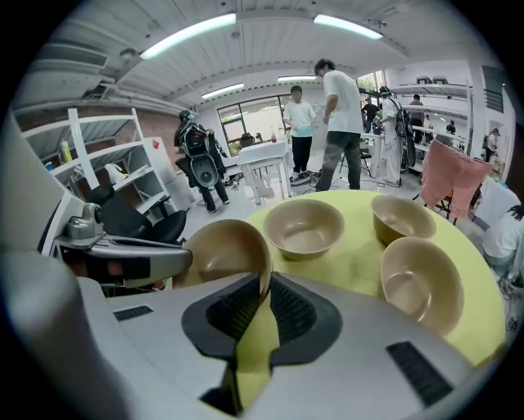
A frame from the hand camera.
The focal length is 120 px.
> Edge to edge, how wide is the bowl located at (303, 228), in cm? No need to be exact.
10
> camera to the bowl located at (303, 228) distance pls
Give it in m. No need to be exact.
0.21
